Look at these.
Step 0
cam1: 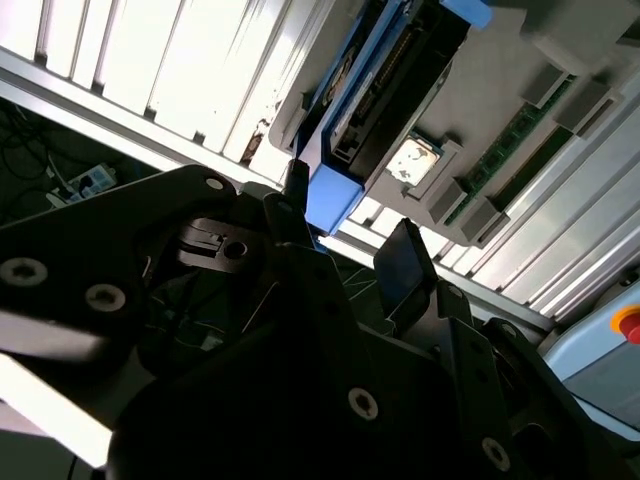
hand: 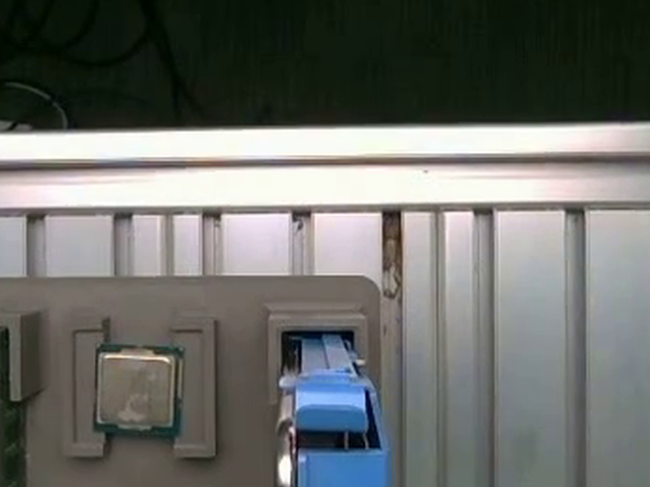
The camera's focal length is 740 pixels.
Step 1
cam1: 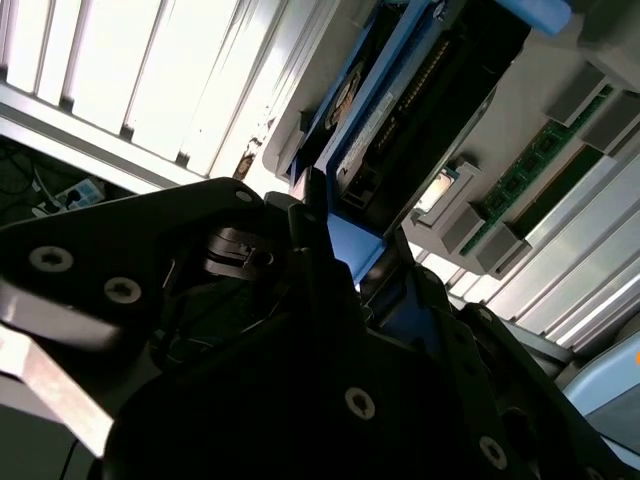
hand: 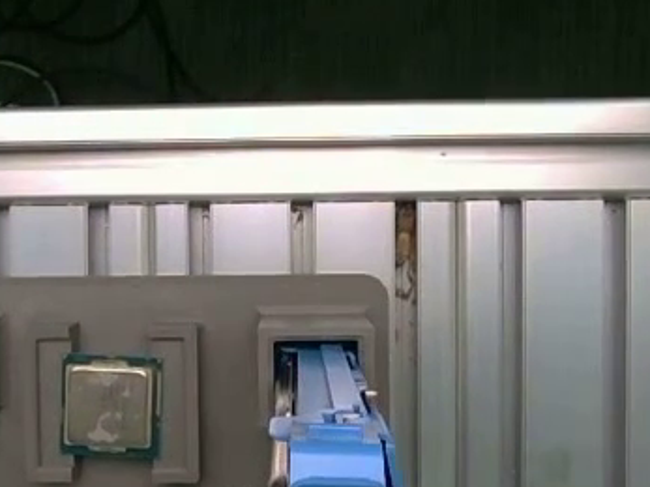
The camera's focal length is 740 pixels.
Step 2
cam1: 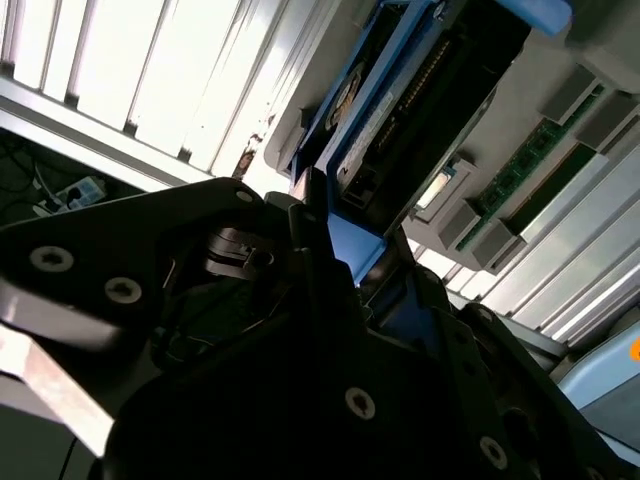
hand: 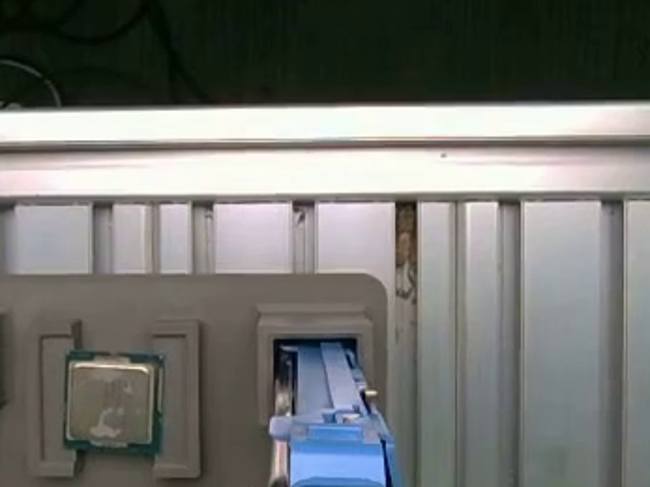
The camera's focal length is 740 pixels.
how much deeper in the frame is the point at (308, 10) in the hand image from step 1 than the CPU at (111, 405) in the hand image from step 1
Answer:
33.6 inches.
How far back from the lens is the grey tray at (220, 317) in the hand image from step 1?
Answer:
About 10.9 inches from the camera.
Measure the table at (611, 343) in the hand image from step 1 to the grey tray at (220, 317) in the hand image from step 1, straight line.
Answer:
roughly 5.9 inches
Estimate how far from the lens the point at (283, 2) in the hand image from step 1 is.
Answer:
The depth is 44.0 inches.
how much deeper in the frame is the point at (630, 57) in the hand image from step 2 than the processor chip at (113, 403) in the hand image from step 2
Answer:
Just about 34.2 inches.
